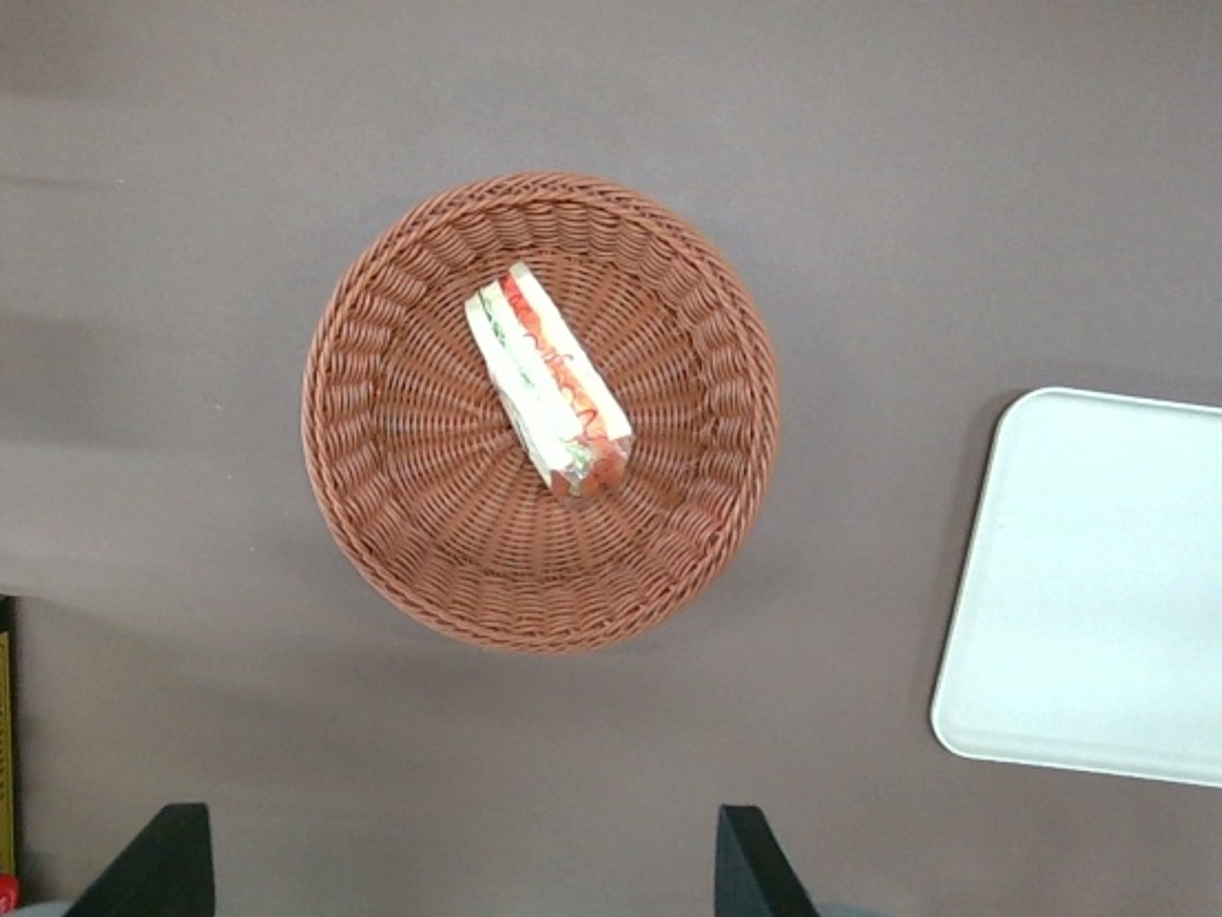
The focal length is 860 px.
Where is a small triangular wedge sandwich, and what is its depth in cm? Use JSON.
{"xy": [547, 382], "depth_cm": 47.8}
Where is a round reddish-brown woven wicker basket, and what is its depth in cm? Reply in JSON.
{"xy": [397, 488], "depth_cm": 58.1}
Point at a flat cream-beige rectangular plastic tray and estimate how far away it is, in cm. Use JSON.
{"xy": [1105, 588], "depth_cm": 59.5}
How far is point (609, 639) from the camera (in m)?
0.556
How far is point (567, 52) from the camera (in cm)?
53.4
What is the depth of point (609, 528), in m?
0.587
